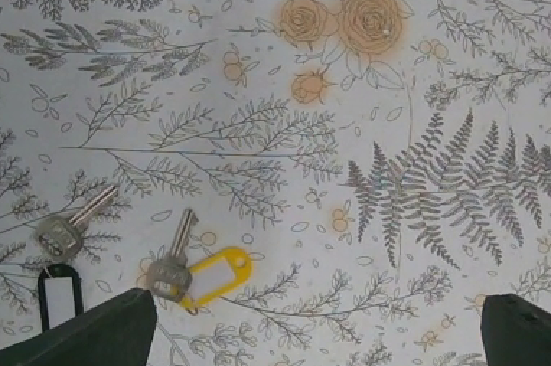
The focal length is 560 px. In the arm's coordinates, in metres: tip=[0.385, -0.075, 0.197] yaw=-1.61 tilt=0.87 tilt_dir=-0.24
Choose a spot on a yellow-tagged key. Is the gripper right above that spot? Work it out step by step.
Yellow-tagged key: at (225, 270)
Going straight down, the gripper lands at: (247, 256)
Gap right in the picture ≈ -0.013 m
Gap up in the picture ≈ -0.008 m
Picture right, in the arm's axes = (cos(yaw), sin(yaw)) = (cos(-1.61), sin(-1.61)) = (-0.039, -0.999)
Picture up, in the arm's axes = (-sin(yaw), cos(yaw)) = (0.999, -0.039)
Move = gap right · picture right + gap up · picture up = -0.013 · (-0.039, -0.999) + (-0.008) · (0.999, -0.039) = (-0.007, 0.013) m
New position = tip + move = (0.385, -0.075) + (-0.007, 0.013) = (0.378, -0.062) m
Distance to move = √((-0.007)² + 0.013²) = 0.015 m
Lined up (within 0.02 m)? 0.015 < 0.02, so yes
